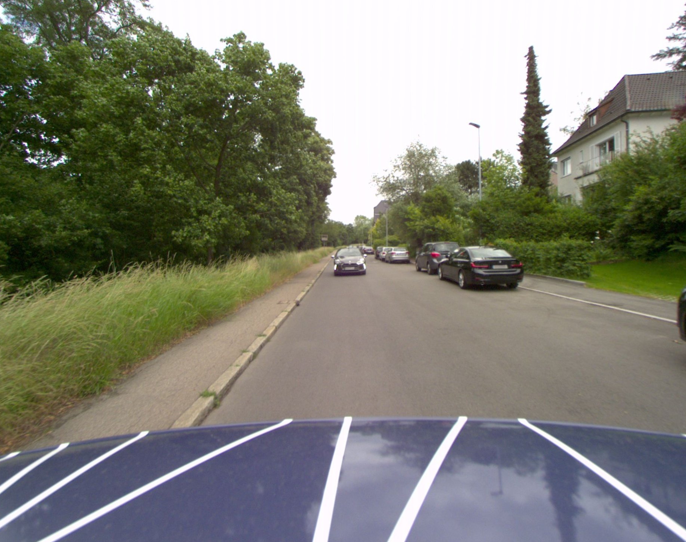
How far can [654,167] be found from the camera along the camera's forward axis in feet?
40.4

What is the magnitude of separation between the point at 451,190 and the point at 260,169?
2123cm

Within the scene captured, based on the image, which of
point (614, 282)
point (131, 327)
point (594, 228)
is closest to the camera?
point (131, 327)

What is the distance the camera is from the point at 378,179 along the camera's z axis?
37451 mm

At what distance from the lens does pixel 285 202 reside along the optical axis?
1436 centimetres

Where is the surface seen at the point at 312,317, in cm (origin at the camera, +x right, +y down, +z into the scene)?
(-70, 108, 817)

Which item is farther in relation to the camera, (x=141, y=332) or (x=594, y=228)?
(x=594, y=228)

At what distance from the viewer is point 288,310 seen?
28.6ft

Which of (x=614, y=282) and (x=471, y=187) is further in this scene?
(x=471, y=187)

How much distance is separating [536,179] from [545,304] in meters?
21.8

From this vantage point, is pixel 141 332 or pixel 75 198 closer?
pixel 141 332

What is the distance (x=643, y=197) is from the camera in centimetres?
1246

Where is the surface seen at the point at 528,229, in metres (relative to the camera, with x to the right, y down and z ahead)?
(9.34, -2.11, 16.83)

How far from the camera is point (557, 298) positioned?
9.38 meters

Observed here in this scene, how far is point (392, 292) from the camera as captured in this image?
11.8 m

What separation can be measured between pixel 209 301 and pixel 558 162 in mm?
31951

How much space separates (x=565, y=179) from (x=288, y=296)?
28.0m

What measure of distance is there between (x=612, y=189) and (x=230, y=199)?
18.7 meters

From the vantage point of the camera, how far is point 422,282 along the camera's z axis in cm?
1433

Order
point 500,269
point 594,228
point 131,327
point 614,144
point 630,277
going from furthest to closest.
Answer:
point 614,144, point 594,228, point 630,277, point 500,269, point 131,327

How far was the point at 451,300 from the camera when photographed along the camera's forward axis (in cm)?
978

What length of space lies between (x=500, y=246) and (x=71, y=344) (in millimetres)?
15751

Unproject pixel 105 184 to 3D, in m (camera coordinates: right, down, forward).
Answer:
(-11.14, -4.10, 15.89)
